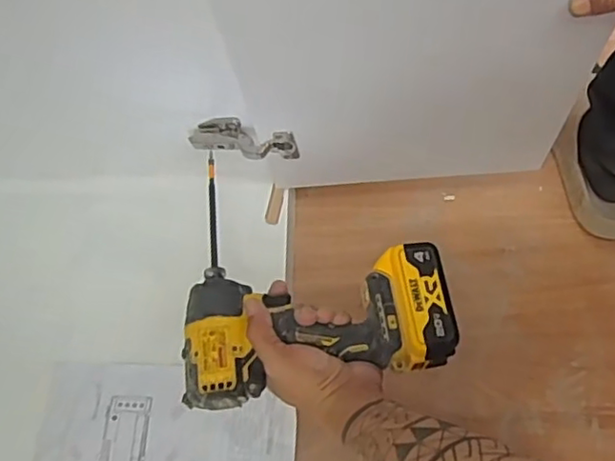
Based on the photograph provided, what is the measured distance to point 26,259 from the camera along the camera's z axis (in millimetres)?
824

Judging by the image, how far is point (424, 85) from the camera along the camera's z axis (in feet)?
1.949

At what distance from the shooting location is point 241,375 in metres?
0.559

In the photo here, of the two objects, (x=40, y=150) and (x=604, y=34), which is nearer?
(x=604, y=34)

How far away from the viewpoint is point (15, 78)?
830 millimetres

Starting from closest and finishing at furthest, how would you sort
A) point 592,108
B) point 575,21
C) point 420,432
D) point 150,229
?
point 420,432, point 575,21, point 592,108, point 150,229

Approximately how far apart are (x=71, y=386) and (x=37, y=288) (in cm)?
13.3

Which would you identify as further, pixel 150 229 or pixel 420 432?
pixel 150 229

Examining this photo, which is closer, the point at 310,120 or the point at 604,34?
the point at 604,34

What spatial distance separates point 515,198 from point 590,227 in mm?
109

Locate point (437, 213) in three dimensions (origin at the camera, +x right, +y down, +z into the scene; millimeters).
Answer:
(185, -24, 861)

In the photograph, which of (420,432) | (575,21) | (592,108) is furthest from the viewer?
(592,108)

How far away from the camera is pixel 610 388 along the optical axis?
30.02 inches

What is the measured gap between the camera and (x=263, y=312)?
0.576 metres

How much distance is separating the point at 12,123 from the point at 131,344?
0.338m

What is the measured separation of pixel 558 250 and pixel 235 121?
18.56 inches

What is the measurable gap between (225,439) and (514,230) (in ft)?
1.528

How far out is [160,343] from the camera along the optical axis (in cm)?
77.7

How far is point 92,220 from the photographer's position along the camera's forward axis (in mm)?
836

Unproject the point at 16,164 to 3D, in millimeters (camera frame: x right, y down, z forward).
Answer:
(-387, -91, 861)

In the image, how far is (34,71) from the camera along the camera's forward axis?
2.700ft

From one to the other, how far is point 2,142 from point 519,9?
0.689 meters

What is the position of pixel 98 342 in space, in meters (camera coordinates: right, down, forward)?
(-0.252, 0.135, 0.788)
